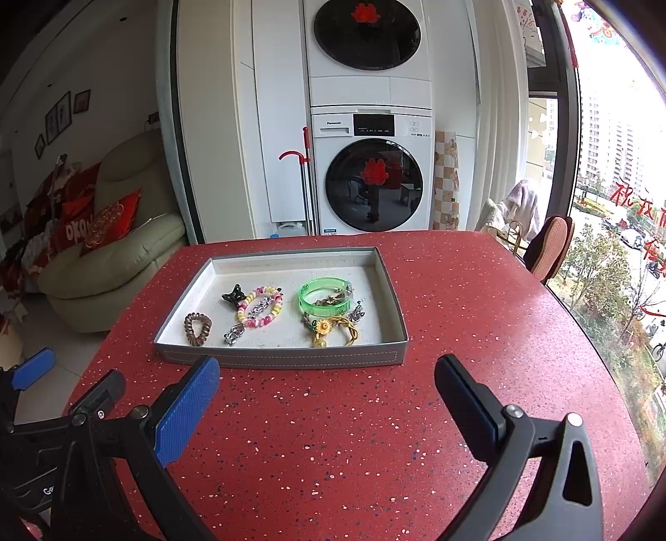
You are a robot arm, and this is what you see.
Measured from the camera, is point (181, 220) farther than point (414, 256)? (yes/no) yes
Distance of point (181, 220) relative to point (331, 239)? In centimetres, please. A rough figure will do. 90 centimeters
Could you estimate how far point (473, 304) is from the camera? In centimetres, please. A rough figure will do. 33 centimeters
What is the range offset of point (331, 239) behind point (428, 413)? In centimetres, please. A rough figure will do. 32 centimeters
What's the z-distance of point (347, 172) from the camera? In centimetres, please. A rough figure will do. 116 centimeters
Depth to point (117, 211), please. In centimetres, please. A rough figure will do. 102 centimeters
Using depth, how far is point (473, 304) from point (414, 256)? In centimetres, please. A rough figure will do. 15 centimeters
